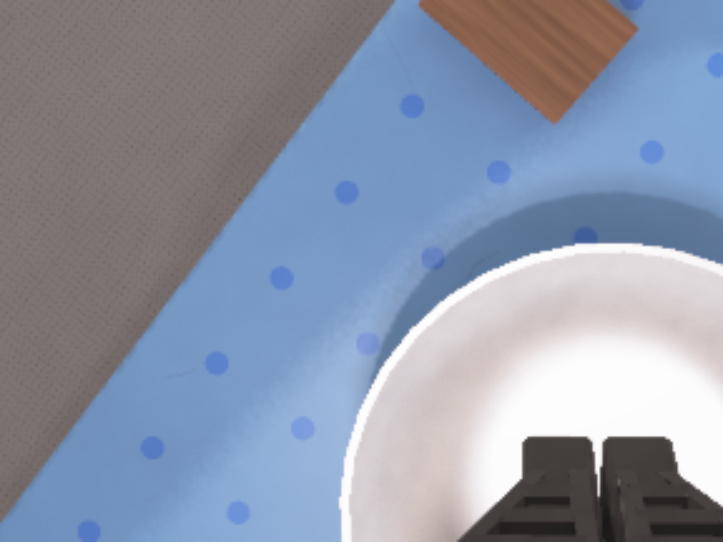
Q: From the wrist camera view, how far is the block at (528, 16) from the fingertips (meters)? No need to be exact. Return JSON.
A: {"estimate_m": 0.27}
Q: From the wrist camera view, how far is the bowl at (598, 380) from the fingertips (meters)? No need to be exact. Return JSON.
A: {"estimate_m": 0.29}
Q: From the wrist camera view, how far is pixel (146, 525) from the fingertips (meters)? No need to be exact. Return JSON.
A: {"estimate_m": 0.35}
